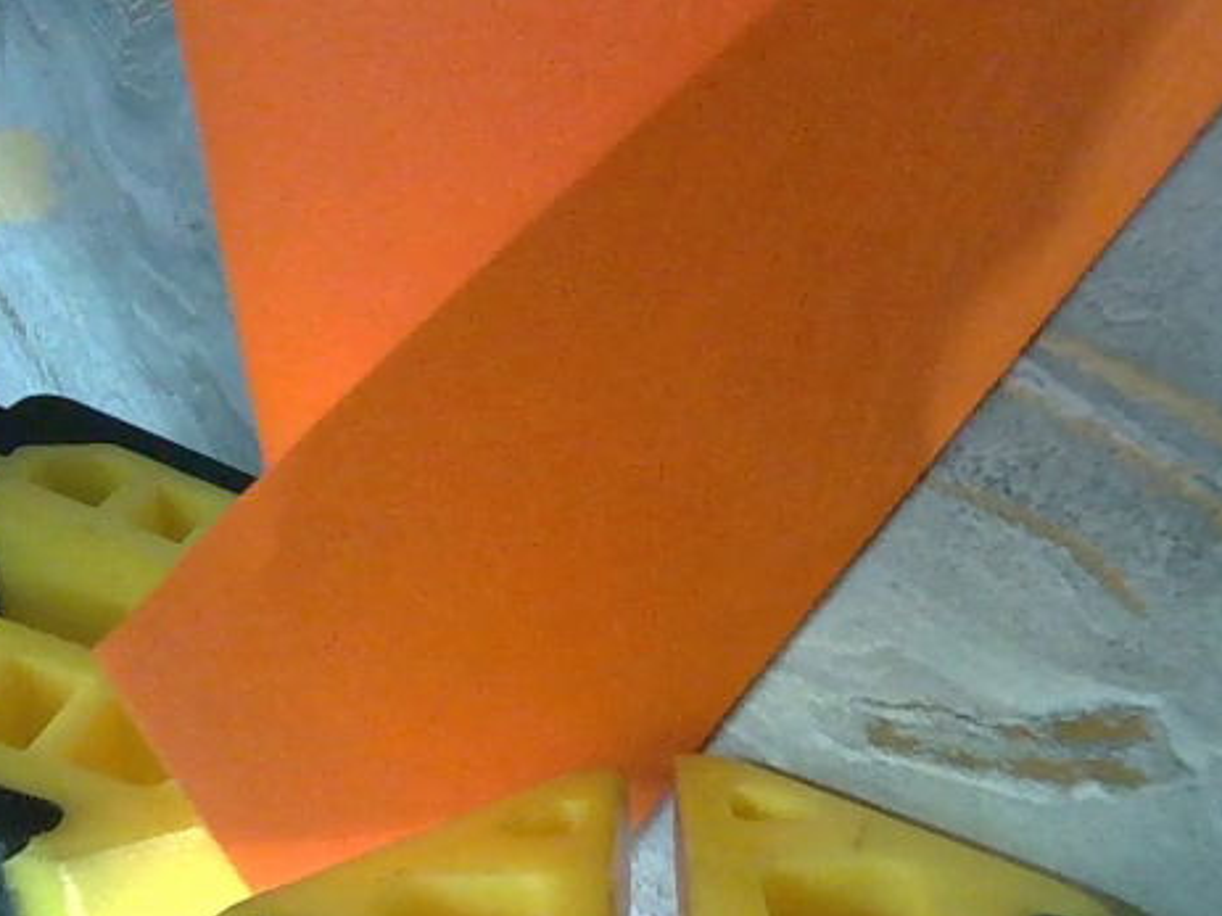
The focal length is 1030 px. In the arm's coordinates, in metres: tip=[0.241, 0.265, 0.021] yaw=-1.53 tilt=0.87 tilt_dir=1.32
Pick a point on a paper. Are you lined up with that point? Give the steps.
Paper: at (666, 315)
Going straight down, the gripper lands at: (677, 798)
Offset right in the image ≈ 0.002 m
Offset up in the image ≈ 0.045 m
Image right, in the arm's axes = (cos(yaw), sin(yaw)) = (cos(-1.53), sin(-1.53)) = (0.041, -0.999)
Image up, in the arm's axes = (-sin(yaw), cos(yaw)) = (0.999, 0.041)
Move = offset right · image right + offset up · image up = 0.002 · (0.041, -0.999) + 0.045 · (0.999, 0.041) = (0.045, 0.000) m
New position = tip + move = (0.241, 0.265) + (0.045, 0.000) = (0.286, 0.265) m
Distance to move = √(0.045² + 0.000²) = 0.045 m
Lined up (within 0.02 m)? 0.045 ≥ 0.02, so no
